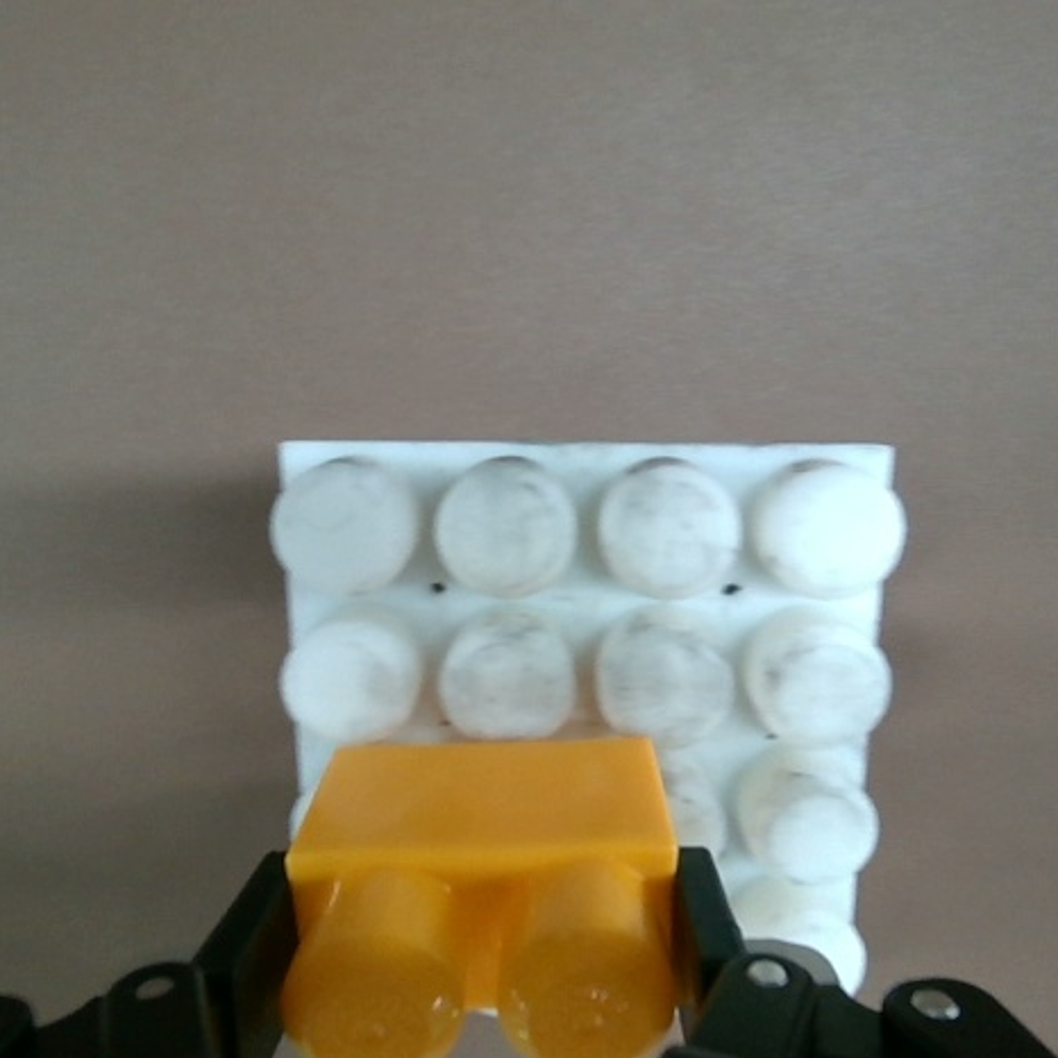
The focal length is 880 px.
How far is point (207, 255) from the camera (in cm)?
18.1
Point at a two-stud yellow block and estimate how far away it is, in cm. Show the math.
Position in the image: (484, 875)
Edges: (298, 917), (668, 906)
Size in the image = √((668 - 298)² + (917 - 906)²) = 370 px
Actual size ≈ 5.9 cm
Distance = focal length · actual size / size in the image = 880 · 5.9 / 370 = 14.0 cm
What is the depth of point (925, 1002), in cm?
10.4
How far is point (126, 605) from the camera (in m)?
0.196
